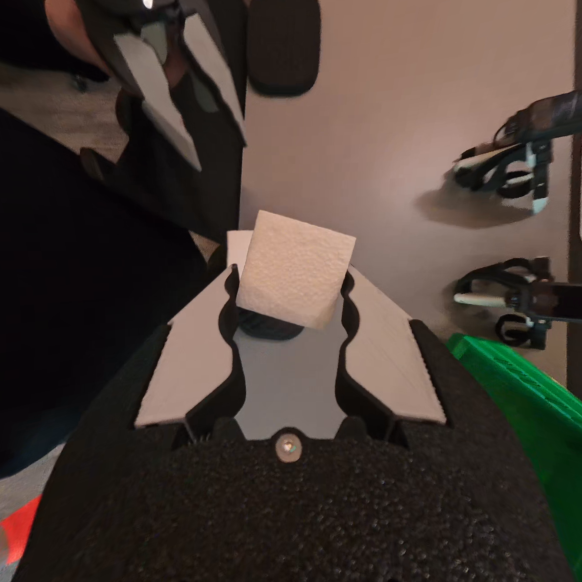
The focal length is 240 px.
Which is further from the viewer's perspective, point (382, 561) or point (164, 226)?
point (164, 226)

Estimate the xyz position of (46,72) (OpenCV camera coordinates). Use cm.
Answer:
(-127.3, -113.4, 127.0)

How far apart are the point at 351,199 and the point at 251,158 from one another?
19.1 cm

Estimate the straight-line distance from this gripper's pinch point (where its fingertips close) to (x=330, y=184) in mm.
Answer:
332

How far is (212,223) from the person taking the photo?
387 mm

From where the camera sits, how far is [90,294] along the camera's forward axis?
22.4 centimetres

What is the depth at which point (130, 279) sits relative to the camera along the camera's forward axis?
0.261 m

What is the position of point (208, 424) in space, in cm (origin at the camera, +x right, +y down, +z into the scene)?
(-2.3, 3.6, 6.6)

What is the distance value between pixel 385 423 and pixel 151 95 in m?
0.277

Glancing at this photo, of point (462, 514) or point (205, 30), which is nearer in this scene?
point (462, 514)

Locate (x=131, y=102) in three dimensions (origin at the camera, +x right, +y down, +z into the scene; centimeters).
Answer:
(-16.8, -19.8, 25.6)

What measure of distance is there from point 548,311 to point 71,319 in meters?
0.497

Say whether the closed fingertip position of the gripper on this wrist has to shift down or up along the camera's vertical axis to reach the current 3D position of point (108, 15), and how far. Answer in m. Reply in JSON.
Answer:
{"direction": "up", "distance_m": 0.189}

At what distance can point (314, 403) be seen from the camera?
0.419m

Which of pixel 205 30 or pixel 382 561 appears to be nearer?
pixel 382 561

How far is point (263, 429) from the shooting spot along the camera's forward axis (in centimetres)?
42.0

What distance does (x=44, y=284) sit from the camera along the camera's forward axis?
0.633ft

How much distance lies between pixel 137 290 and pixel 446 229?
18.62 inches

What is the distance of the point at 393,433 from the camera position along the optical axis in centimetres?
6.2

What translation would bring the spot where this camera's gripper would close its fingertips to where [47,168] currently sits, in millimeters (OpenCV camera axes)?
(-200, -87, 49)

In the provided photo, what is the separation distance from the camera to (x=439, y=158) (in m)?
0.423

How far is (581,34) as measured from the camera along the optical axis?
0.420 meters

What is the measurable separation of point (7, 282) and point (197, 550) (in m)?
0.235

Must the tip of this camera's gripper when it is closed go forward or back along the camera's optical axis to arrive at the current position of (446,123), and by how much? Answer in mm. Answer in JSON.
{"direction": "forward", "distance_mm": 271}

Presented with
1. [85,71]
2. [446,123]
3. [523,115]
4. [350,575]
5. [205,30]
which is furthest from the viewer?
[446,123]

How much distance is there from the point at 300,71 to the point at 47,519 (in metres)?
0.564

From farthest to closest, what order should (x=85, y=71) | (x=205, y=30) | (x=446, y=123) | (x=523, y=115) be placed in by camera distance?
1. (x=446, y=123)
2. (x=523, y=115)
3. (x=85, y=71)
4. (x=205, y=30)
